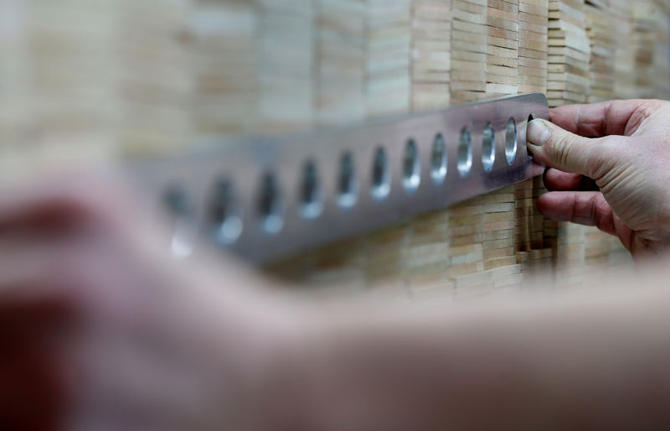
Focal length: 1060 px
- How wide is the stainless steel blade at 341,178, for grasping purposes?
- 6.3 cm
